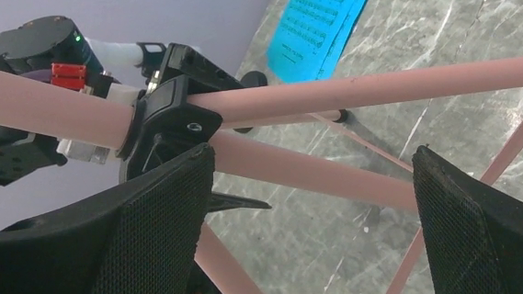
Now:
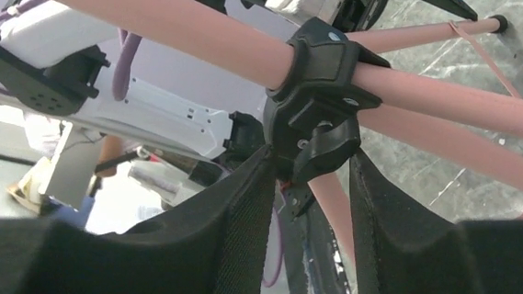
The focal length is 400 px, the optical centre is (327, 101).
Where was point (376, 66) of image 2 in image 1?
moved
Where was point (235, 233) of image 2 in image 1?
on the gripper
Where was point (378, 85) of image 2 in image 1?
moved
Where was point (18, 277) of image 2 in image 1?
on the gripper
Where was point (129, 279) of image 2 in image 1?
on the gripper
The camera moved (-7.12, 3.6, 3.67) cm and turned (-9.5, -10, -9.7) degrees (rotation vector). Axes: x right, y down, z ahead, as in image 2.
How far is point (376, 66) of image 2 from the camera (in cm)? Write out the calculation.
Match in image 1: it moved, so can't triangulate
Depth by eye ~ 16.5 cm
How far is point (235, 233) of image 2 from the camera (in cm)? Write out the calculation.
Match in image 1: it moves with the camera, so can't triangulate
Depth by eye ~ 7.7 cm
